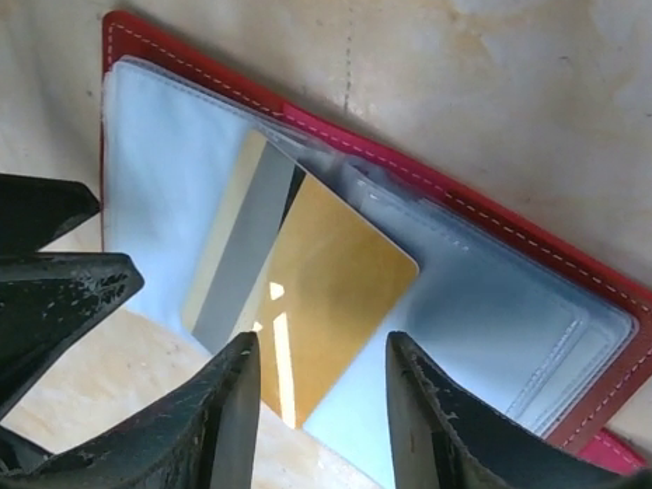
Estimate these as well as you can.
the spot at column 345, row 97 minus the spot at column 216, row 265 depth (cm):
-3.5
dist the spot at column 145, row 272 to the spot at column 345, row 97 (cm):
9.4
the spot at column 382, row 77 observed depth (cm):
13.5
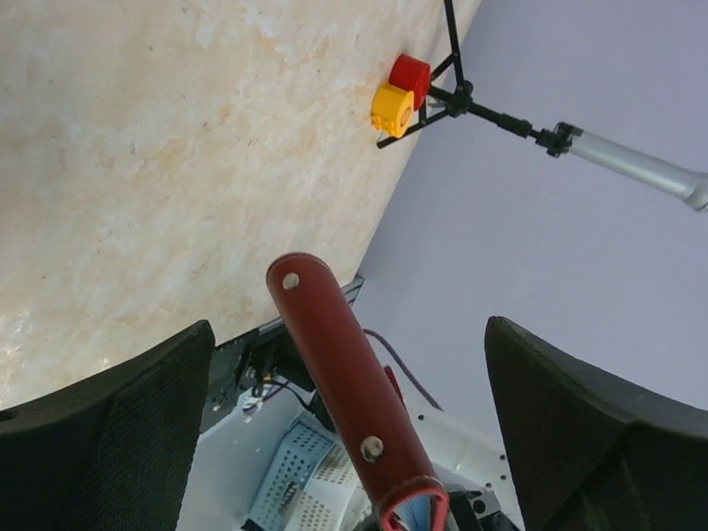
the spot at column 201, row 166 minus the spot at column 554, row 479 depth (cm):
19.9
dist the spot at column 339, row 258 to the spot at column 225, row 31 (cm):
44.5
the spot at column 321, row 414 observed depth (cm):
63.1
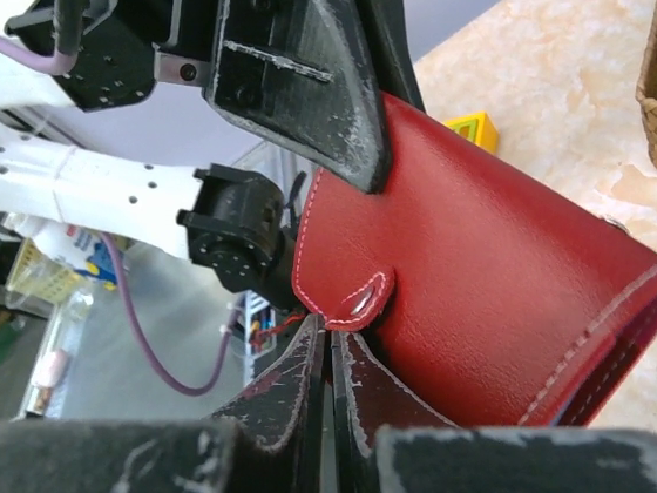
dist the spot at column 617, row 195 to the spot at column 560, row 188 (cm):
4.4
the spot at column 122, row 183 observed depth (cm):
40.8
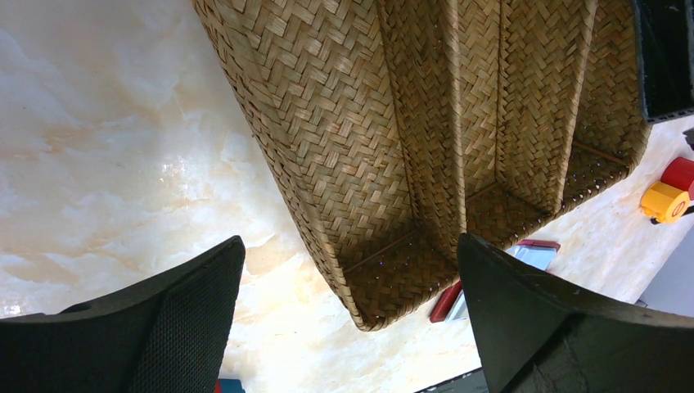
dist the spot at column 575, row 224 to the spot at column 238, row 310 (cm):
38.8
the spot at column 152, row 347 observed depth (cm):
7.7
